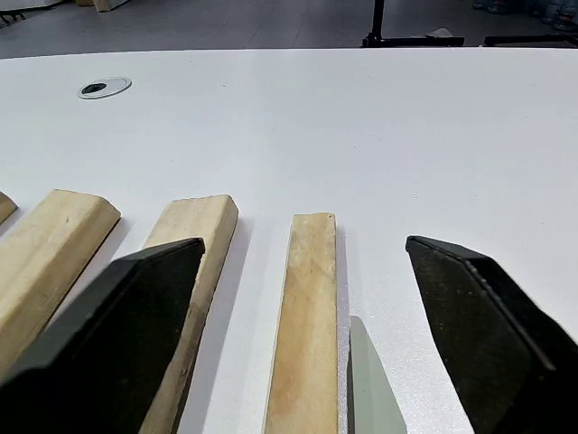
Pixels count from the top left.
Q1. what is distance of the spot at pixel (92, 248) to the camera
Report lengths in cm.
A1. approx. 15.3 centimeters

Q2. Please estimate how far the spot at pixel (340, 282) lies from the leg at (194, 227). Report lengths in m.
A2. approx. 0.082 meters

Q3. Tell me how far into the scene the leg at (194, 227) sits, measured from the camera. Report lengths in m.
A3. approx. 0.146 meters

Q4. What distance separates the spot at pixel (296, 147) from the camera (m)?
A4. approx. 0.222 meters

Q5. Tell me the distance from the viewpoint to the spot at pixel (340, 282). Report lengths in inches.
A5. approx. 5.6 inches

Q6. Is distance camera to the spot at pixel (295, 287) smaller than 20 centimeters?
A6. yep

